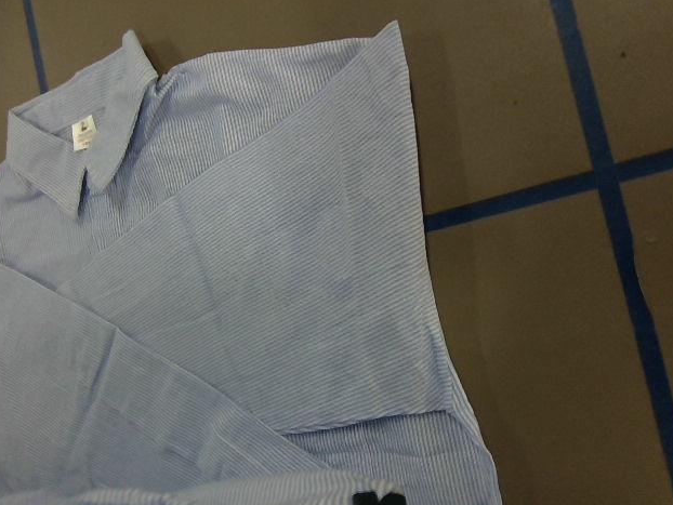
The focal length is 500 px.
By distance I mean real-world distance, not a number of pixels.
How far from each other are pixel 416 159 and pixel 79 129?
0.295m

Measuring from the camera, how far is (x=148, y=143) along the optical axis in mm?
381

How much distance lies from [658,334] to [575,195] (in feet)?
0.266

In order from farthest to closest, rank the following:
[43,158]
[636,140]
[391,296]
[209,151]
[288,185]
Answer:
[43,158] → [209,151] → [288,185] → [391,296] → [636,140]

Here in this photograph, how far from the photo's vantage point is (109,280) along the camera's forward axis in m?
0.402

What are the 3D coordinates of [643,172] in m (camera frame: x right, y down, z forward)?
(0.154, -0.040, 0.251)

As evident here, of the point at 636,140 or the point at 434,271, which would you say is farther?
the point at 434,271

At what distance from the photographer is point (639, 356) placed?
25.4cm

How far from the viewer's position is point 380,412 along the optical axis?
0.307 m

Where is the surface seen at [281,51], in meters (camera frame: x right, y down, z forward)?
(-0.036, -0.134, 0.333)

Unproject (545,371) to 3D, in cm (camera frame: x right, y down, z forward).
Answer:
(11.4, 6.5, 27.2)

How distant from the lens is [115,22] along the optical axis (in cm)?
39.7

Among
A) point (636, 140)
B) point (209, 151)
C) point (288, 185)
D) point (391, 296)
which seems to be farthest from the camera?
point (209, 151)

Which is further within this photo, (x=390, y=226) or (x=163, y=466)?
(x=163, y=466)

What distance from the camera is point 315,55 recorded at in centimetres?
32.3

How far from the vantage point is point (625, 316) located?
25.6 cm

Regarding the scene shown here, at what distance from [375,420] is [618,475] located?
0.437 feet

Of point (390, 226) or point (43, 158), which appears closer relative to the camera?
point (390, 226)

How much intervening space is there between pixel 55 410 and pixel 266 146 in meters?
0.303

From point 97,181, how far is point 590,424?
0.377 m

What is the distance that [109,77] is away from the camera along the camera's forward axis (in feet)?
1.304

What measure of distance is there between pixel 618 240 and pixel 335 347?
0.171 m

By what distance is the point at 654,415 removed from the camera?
252mm
